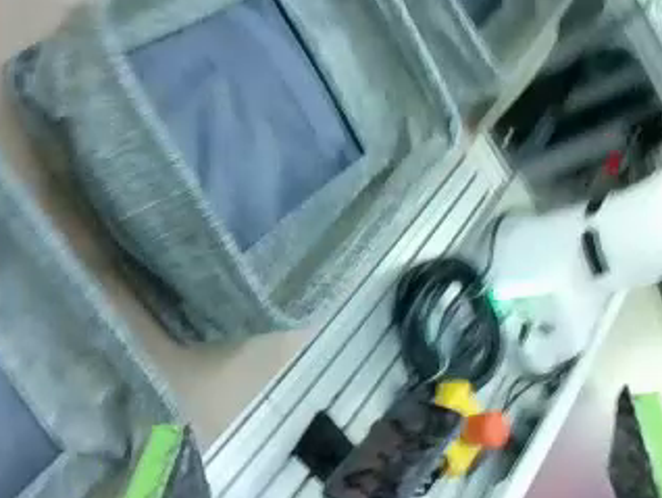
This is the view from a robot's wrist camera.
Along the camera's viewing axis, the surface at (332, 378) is 74.8 centimeters out.
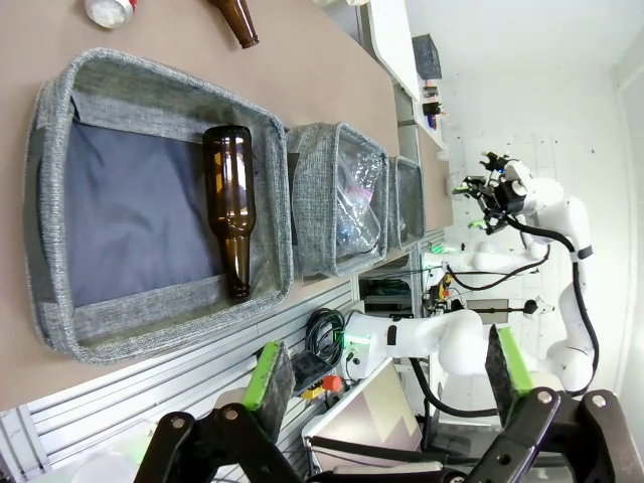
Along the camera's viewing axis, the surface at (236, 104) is 35.5 centimeters out.
